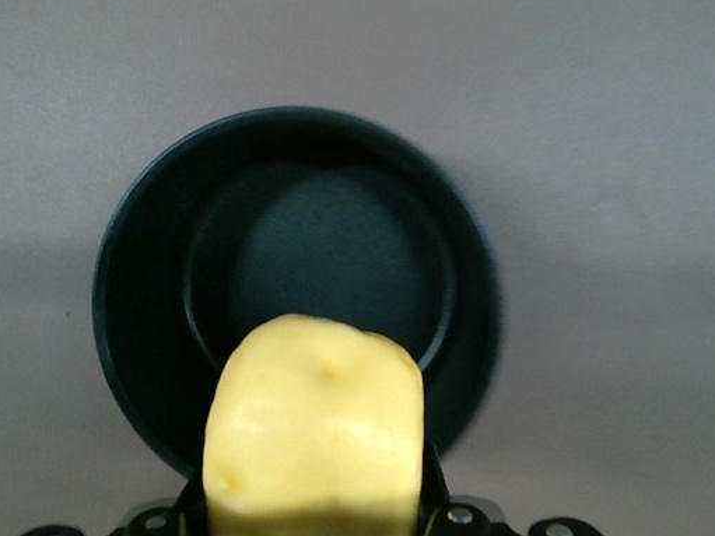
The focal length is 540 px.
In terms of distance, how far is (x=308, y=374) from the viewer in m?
0.125

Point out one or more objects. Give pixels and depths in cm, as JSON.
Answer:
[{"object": "potato", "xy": [314, 452], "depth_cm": 11.8}]

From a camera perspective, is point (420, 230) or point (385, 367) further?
point (420, 230)

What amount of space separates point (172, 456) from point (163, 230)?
0.345 feet

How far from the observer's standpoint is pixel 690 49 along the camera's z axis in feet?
0.923

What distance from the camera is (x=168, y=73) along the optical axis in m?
0.297

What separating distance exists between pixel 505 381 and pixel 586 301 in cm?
6.3

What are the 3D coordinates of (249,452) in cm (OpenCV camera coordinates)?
(-2.4, 4.1, 11.8)

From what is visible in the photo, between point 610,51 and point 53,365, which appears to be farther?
point 53,365

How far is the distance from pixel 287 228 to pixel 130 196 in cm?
10.1

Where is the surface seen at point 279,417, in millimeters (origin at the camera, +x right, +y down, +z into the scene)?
(-17, 33, 120)

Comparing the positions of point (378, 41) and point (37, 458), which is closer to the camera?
point (378, 41)

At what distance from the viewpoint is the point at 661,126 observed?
28.6 cm

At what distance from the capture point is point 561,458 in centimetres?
30.8

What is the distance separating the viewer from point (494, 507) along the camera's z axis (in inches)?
12.35

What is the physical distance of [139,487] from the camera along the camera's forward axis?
325 mm

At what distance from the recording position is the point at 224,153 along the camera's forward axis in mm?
245

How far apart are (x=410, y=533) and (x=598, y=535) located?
0.039 m
